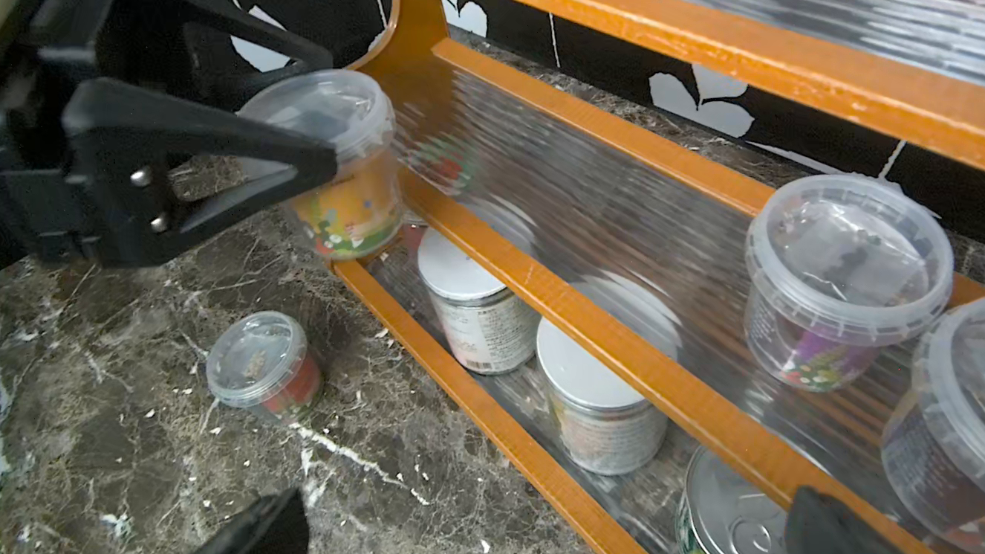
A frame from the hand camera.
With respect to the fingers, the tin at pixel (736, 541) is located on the right.
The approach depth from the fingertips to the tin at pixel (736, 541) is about 0.100 m.
